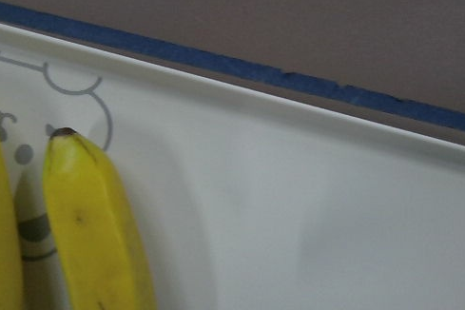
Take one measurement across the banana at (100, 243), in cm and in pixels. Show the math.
Actual size ≈ 3.5 cm
Endpoints: (58, 252), (139, 235)
Size in the image = √((139 − 58)² + (252 − 235)²) = 83 px
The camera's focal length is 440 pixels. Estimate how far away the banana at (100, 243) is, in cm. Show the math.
Distance = focal length × actual size / size in the image = 440 × 3.5 / 83 = 18.6 cm
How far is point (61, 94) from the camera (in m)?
0.23
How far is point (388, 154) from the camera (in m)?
0.24
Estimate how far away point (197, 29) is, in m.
0.24
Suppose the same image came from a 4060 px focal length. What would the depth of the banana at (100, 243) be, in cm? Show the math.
Distance = focal length × actual size / size in the image = 4060 × 3.5 / 83 = 171.2 cm
